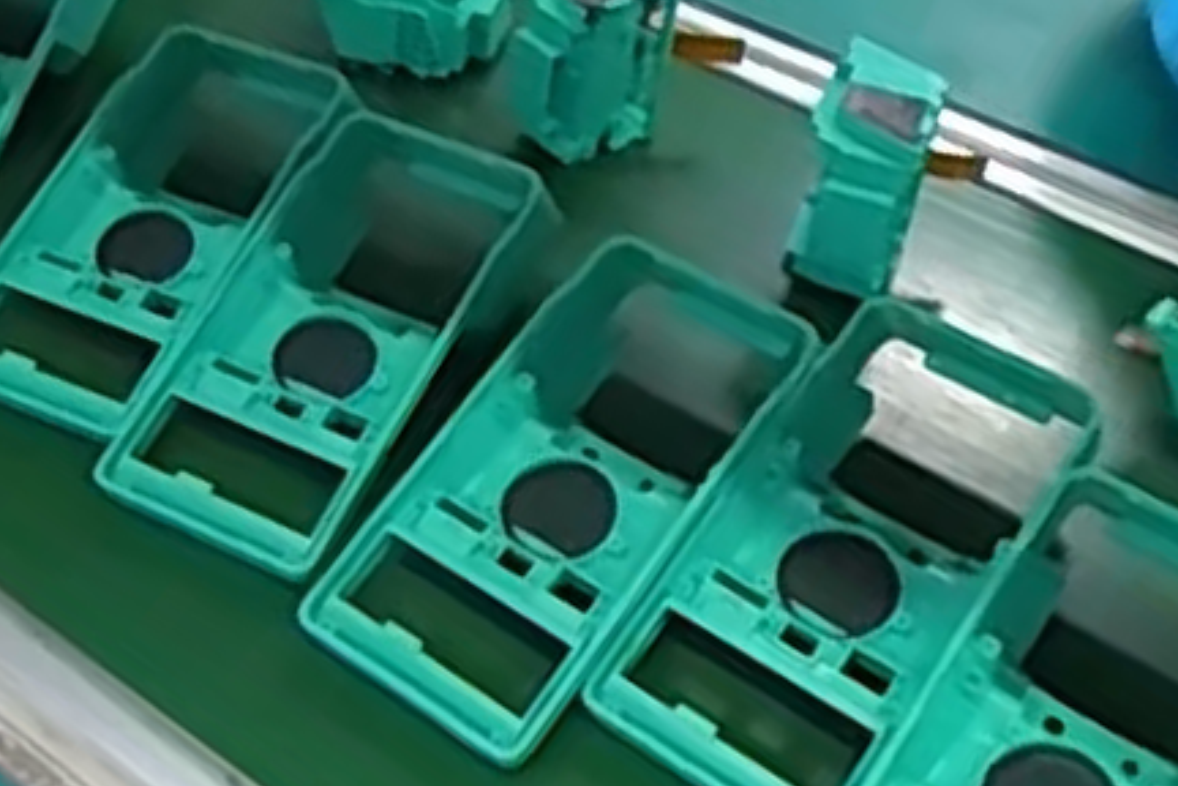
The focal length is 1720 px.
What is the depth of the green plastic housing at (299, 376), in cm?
58.8
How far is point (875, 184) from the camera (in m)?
0.62
